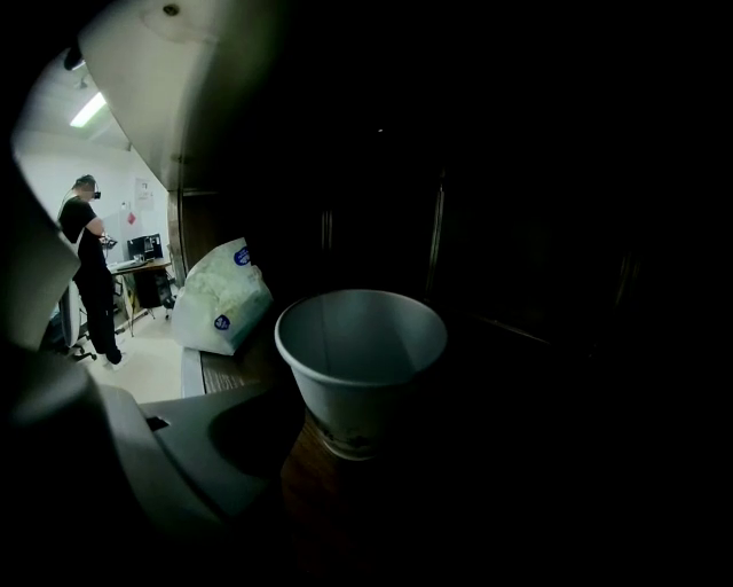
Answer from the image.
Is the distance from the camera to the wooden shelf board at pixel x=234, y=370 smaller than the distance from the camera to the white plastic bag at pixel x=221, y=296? Yes.
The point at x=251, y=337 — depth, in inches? Roughly 7.1 inches.
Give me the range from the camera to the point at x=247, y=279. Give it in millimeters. Maybe 206 millimeters.
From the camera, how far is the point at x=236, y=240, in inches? The camera is 7.2 inches from the point at x=236, y=240.
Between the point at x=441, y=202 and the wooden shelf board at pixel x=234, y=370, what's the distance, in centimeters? I'd say 36.7 centimeters.
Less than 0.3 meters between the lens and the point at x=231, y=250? Yes.
